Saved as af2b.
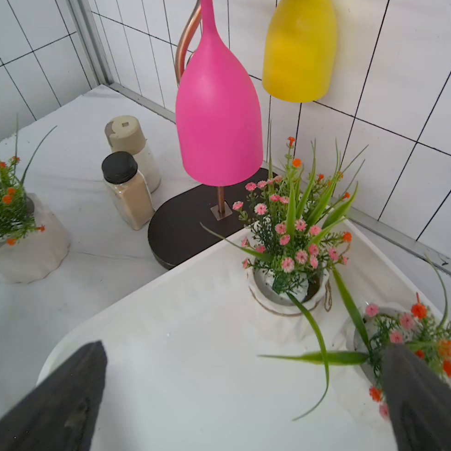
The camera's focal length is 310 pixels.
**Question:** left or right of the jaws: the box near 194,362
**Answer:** Left.

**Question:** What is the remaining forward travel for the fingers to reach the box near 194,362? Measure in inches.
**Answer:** Roughly 6.4 inches.

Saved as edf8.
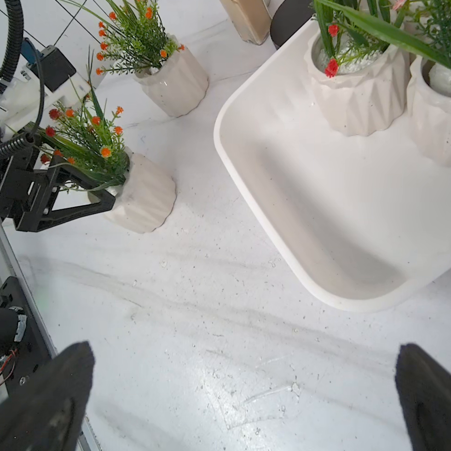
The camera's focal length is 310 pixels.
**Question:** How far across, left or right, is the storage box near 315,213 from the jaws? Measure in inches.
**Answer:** Right 2.8 inches.

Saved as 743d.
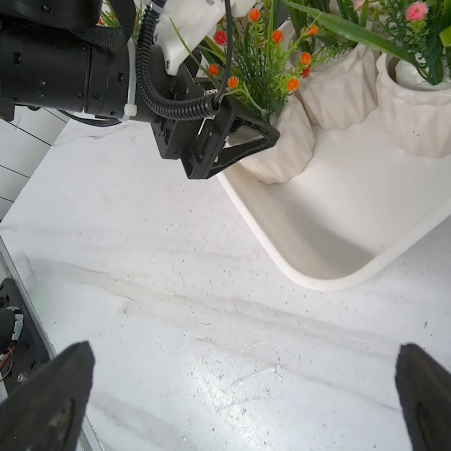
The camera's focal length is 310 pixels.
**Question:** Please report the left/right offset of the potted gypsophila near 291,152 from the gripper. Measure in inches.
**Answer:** Right 1.8 inches.

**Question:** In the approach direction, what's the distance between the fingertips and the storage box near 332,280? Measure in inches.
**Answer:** Roughly 4.1 inches.

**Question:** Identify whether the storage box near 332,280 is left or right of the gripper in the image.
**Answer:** Right.

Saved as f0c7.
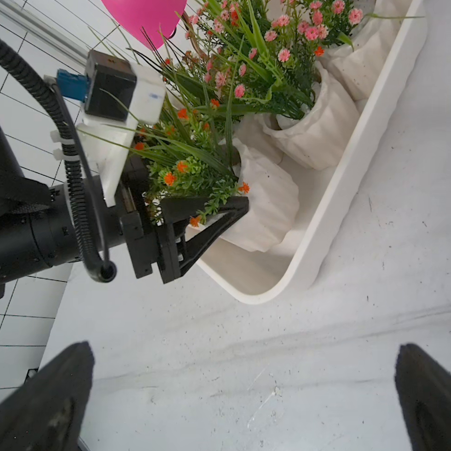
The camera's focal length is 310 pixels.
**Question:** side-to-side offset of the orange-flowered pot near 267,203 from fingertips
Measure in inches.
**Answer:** Right 0.8 inches.

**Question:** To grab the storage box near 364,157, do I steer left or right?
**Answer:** Right.

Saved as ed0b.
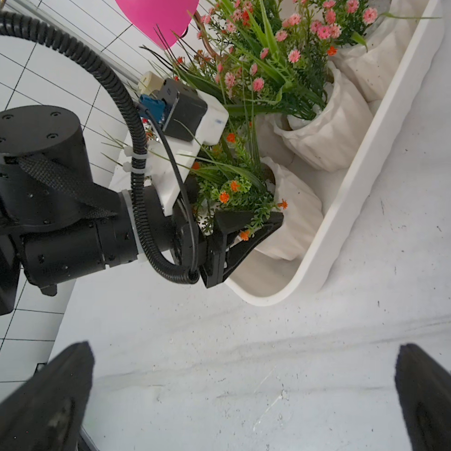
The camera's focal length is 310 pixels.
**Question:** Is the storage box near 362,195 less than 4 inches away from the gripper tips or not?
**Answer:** No.

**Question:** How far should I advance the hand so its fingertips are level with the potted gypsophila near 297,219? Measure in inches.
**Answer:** Roughly 8.1 inches.

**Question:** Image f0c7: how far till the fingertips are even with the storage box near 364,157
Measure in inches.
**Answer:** Roughly 8.3 inches.

